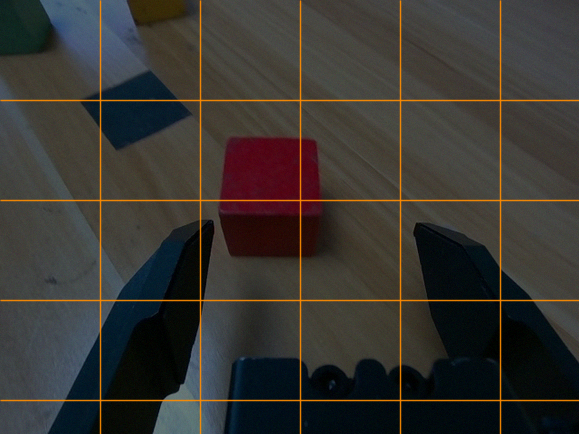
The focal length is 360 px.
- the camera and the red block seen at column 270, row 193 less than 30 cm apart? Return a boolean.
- true
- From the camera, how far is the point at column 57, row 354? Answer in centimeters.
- about 13.9 cm
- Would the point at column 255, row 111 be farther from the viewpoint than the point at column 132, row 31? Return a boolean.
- false
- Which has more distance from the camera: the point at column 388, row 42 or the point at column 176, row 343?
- the point at column 388, row 42
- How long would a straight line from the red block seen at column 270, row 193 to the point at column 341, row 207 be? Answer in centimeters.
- about 5.5 cm
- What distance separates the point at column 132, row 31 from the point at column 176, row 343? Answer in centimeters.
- about 26.3 cm
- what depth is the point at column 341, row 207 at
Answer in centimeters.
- about 18.0 cm
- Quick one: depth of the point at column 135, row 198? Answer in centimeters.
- about 18.2 cm
